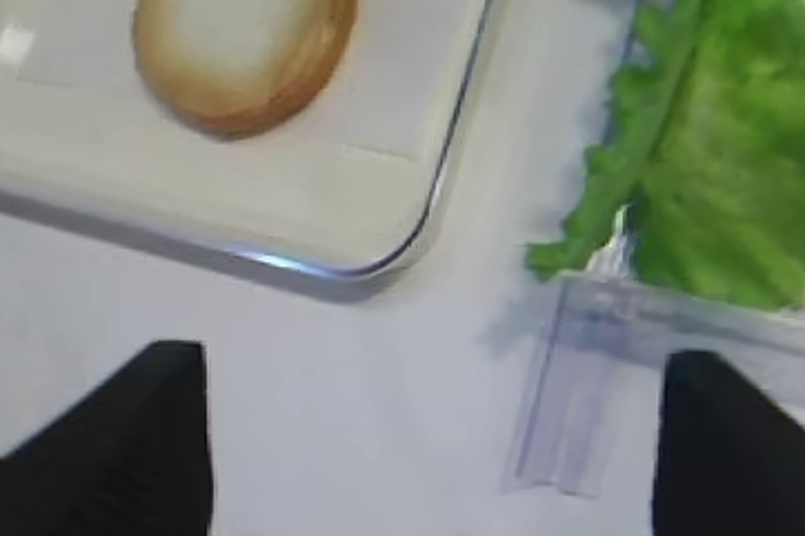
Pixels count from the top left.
During a left-to-right gripper sweep in the camera's view, is the frilly bright green lettuce leaf reached before or after the gripper's present spot? -> After.
If a vertical line through the gripper splits the frame and I delete the piece holding the frilly bright green lettuce leaf, is it the left or right piece that gets deleted? -> Right.
